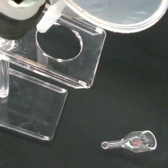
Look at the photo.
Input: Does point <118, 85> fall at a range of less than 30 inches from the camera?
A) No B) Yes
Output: B
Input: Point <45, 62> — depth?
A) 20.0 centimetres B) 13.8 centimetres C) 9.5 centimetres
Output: A
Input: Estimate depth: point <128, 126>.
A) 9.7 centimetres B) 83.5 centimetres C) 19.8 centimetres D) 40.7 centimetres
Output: D
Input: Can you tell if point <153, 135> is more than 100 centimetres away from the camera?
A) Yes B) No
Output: B
